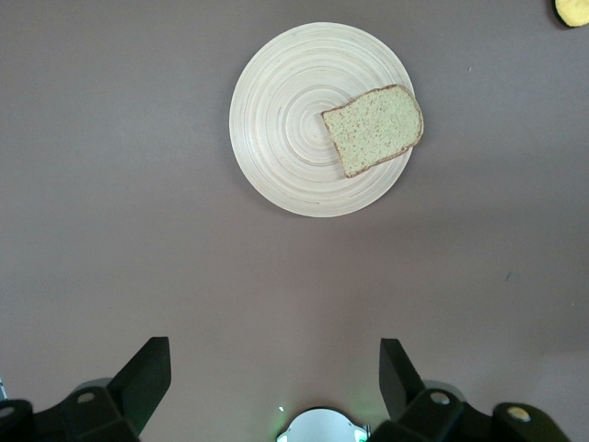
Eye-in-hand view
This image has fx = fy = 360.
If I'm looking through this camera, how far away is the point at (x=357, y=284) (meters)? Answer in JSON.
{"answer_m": 0.675}
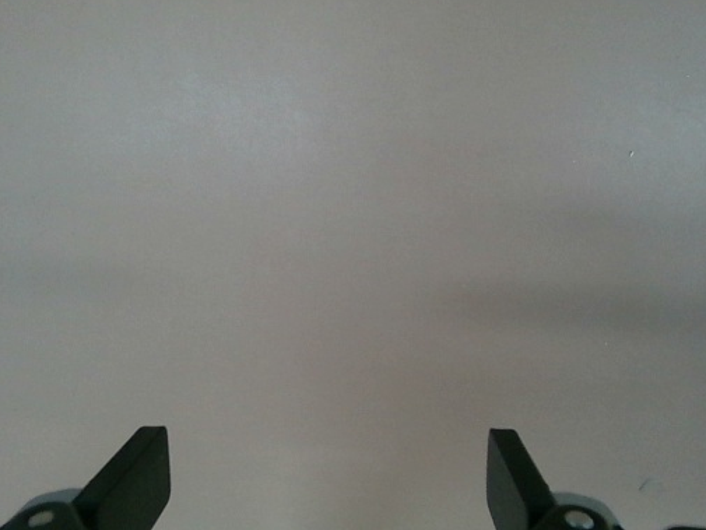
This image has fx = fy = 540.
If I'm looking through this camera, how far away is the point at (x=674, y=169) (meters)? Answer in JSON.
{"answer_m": 0.552}
